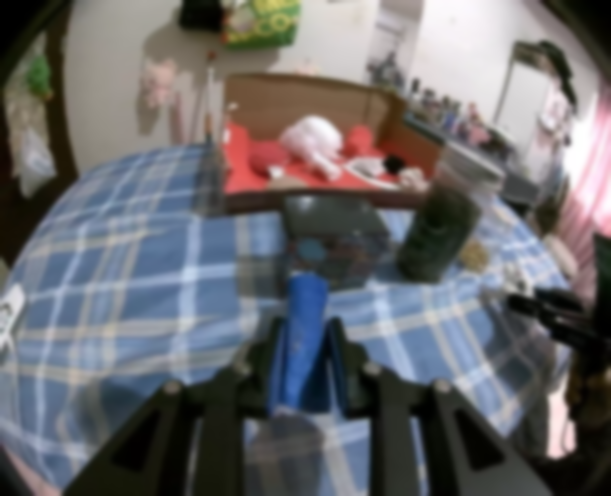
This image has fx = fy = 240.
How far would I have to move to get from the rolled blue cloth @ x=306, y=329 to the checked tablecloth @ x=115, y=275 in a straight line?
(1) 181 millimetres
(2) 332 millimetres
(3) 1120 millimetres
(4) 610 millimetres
(1)

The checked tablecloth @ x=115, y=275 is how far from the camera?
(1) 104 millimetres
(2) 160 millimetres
(2)

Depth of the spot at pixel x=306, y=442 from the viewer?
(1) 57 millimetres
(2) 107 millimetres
(2)

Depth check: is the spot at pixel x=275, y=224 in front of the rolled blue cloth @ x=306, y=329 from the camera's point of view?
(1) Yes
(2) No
(2)

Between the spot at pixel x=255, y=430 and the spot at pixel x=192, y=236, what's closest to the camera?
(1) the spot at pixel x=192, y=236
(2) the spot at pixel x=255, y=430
(2)

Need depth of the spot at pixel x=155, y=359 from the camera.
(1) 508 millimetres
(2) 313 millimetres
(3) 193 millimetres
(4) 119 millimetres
(4)

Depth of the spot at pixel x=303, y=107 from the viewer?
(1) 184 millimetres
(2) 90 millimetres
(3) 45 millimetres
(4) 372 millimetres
(4)

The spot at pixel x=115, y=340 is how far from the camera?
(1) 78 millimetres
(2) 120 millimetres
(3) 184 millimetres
(2)

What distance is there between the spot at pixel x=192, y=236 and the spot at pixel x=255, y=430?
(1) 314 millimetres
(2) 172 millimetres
(2)

